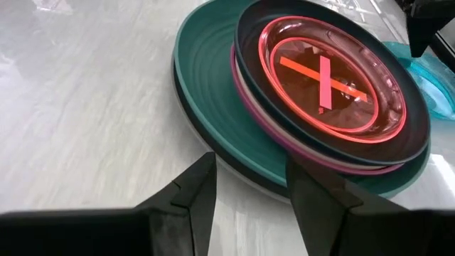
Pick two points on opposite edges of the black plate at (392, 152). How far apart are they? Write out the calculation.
Actual size ≈ 18.5 cm
Opposite edges: (240, 18), (422, 150)
Size in pixels = √((422 − 240)² + (150 − 18)²) = 225 px
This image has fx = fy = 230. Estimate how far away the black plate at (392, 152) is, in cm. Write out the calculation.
Distance from the camera = focal length × actual size ÷ size in pixels = 230 × 18.5 ÷ 225 = 18.9 cm
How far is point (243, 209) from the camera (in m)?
0.175
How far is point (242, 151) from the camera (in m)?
0.177
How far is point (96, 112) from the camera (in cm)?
18.7
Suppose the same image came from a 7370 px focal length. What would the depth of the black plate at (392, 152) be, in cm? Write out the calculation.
Distance from the camera = focal length × actual size ÷ size in pixels = 7370 × 18.5 ÷ 225 = 606.0 cm
